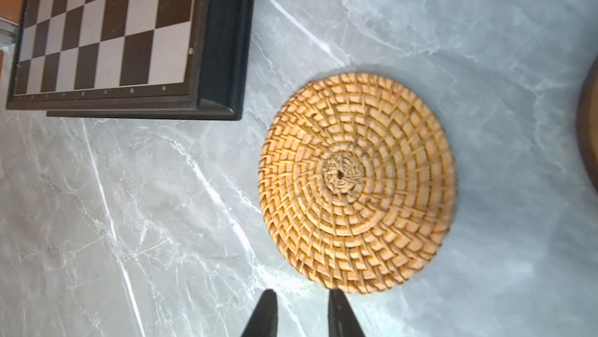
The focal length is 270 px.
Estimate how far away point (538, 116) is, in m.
0.112
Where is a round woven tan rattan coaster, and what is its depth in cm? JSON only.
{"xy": [358, 178], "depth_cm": 13.8}
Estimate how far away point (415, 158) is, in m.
0.127
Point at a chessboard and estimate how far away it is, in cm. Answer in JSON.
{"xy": [119, 49], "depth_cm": 20.4}
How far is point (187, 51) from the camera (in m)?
0.166
